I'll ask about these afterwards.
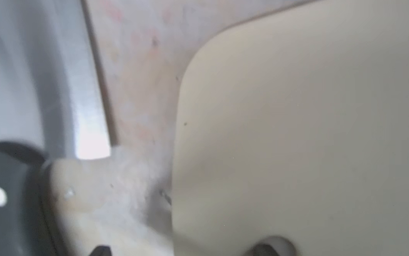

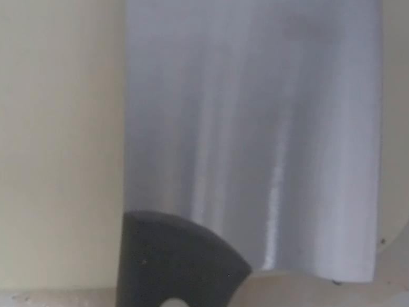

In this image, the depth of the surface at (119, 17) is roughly 4in.
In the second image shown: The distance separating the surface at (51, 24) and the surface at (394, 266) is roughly 5in.
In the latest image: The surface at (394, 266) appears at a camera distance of 5in.
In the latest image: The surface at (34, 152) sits 4in from the camera.
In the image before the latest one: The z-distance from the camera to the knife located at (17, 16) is 4in.
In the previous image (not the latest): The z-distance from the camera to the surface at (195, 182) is 4in.
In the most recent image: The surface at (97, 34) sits 4in from the camera.
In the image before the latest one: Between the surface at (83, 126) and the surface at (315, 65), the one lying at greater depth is the surface at (83, 126).
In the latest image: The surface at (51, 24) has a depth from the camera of 4in.
